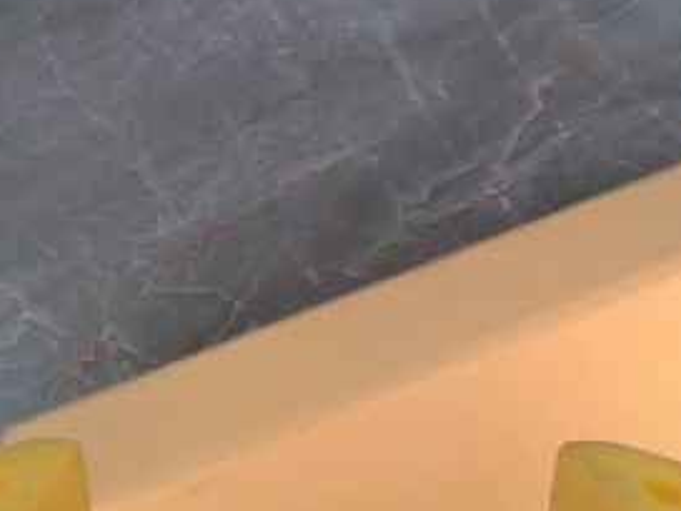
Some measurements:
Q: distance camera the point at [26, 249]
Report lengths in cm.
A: 20.9
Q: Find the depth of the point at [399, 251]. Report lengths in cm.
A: 20.6
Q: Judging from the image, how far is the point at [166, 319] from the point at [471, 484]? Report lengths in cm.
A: 9.2
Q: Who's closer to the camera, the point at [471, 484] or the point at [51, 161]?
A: point at [471, 484]
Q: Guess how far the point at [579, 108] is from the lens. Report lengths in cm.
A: 20.4
